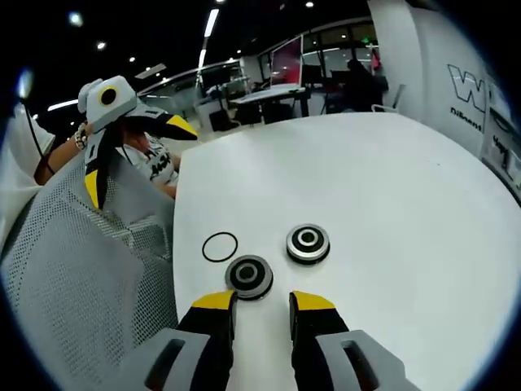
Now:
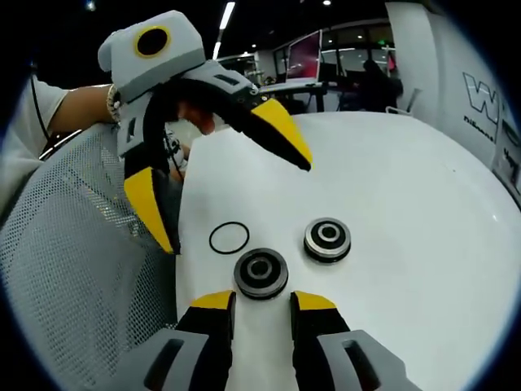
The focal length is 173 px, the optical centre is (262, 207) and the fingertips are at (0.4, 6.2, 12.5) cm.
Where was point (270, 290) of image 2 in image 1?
[256, 291]
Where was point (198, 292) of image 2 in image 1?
[194, 297]
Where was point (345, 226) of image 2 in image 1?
[323, 230]
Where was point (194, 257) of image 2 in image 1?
[189, 266]
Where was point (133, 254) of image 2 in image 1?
[133, 266]
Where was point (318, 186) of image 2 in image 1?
[300, 192]
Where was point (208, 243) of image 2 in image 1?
[201, 252]
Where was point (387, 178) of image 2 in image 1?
[368, 179]
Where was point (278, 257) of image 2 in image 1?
[262, 263]
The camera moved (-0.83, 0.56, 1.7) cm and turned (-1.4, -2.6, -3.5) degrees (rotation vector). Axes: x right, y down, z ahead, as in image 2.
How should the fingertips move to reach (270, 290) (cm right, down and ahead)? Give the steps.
Same point in image 1: (256, 291)
Lens distortion: too large to triangulate
Depth by eye: about 11.5 cm
Right of the camera: about 0.5 cm
Down from the camera: about 5.9 cm
From the fingertips = (right, down, depth) - fingertips = (0.5, 5.9, 11.5) - (0.4, 6.2, 12.5) = (0.1, -0.3, -1.0) cm
Is that point where the fingertips would close? yes
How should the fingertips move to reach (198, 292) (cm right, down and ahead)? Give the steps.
Same point in image 1: (194, 297)
Lens distortion: too large to triangulate
Depth by eye: about 13.4 cm
Right of the camera: about -5.8 cm
Down from the camera: about 7.5 cm
From the fingertips = (right, down, depth) - fingertips = (-5.8, 7.5, 13.4) - (0.4, 6.2, 12.5) = (-6.2, 1.3, 0.9) cm
Is that point where the fingertips would close? no
